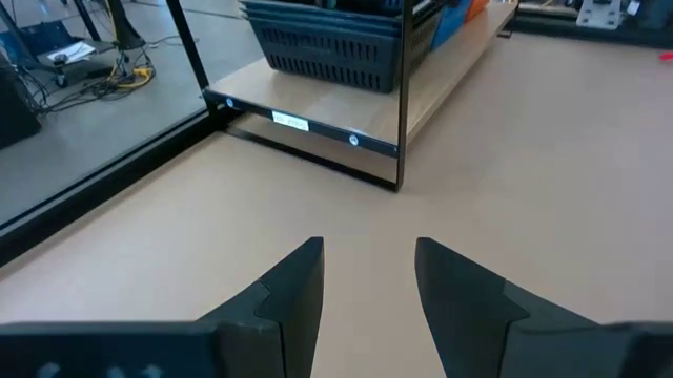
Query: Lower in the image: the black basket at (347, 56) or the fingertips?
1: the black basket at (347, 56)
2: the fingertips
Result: 2: the fingertips
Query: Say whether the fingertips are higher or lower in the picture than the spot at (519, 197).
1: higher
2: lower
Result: 2: lower
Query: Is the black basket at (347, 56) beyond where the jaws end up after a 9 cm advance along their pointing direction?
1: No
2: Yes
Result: 2: Yes
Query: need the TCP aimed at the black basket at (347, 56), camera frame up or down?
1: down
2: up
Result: 2: up
